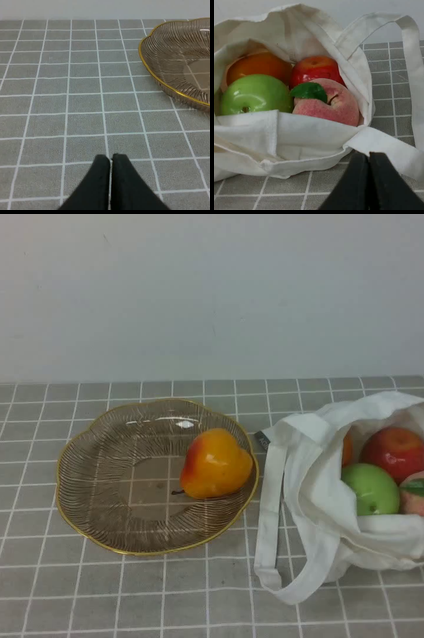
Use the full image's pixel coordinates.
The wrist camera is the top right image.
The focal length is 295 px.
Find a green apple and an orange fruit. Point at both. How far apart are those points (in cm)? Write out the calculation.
Green apple: pixel (255, 95), depth ~ 28.0 cm
Orange fruit: pixel (258, 65), depth ~ 32.8 cm
Offset across the image ~ 3.6 cm
Depth offset = 32.8 - 28.0 = 4.8 cm
Distance = sqrt(offset across the image**2 + depth offset**2) = sqrt(3.6**2 + 4.8**2) = 6.0 cm
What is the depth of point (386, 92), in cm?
41.0
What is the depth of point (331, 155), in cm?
27.8
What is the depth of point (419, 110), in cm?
36.1
